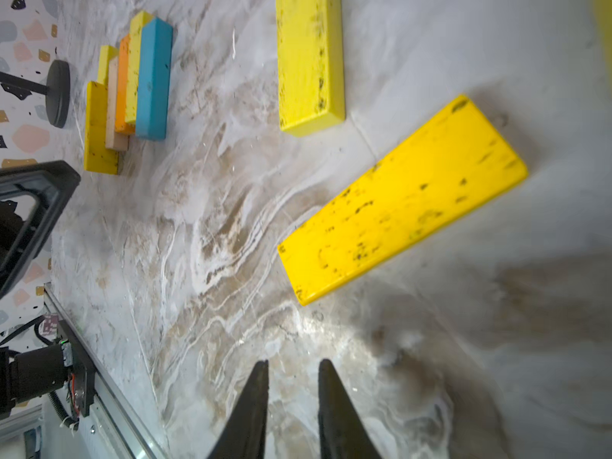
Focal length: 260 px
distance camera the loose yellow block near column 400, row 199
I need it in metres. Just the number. 0.090
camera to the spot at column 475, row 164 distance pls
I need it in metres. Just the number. 0.078
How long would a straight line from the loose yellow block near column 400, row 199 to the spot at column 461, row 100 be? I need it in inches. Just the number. 1.3
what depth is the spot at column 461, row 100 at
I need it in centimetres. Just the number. 8.0
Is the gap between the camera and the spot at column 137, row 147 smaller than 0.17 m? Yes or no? No
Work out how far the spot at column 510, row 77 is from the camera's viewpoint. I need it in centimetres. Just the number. 8.5
